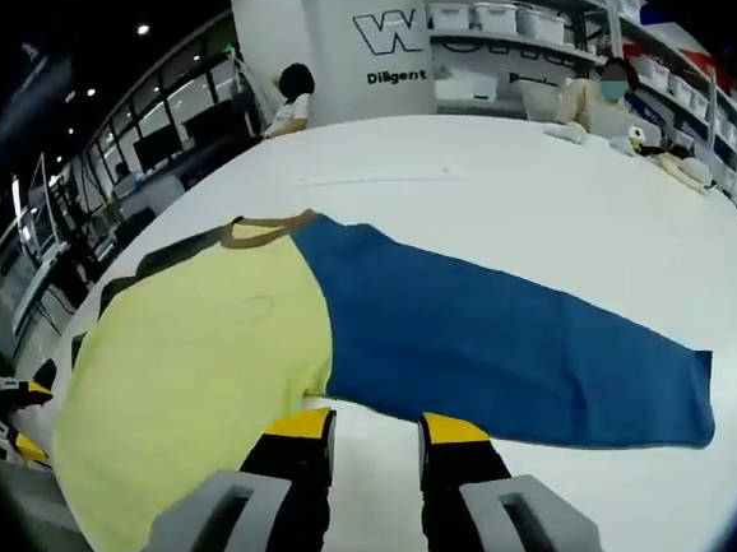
Who's farther from the camera here, point (182, 158) or point (262, 370)?
point (182, 158)
How far is point (388, 83) from me, looking through this camera?
197.8 cm
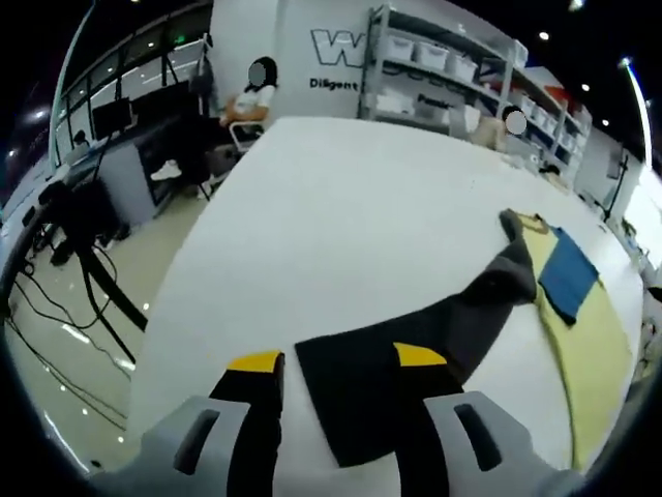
Who's farther from the camera here, point (296, 87) or point (175, 268)?
point (296, 87)
How far is point (169, 174) from me, looking through this camera?
114.7 cm
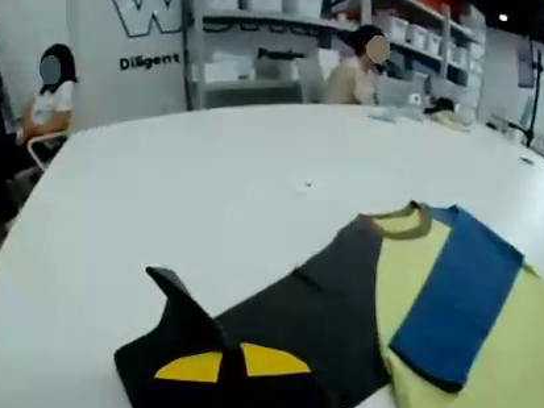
Who's farther from the camera here, point (289, 357) or point (133, 88)?
point (133, 88)
How far is point (306, 353) from me, looking through this camera?
19.4 cm
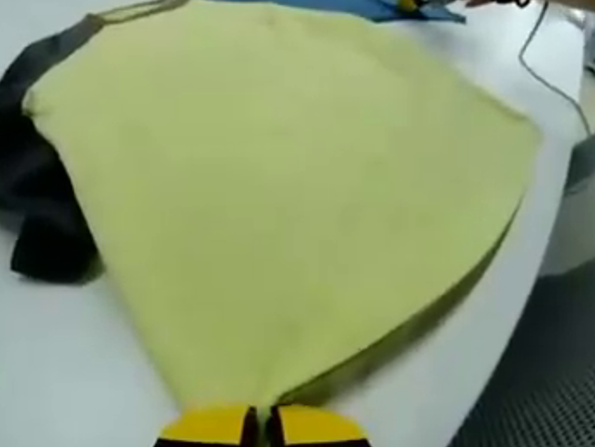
Who's farther from the camera here, point (333, 401) or point (276, 268)?
point (276, 268)
How far is point (162, 346) from me, looking through this camera?
12.4 cm
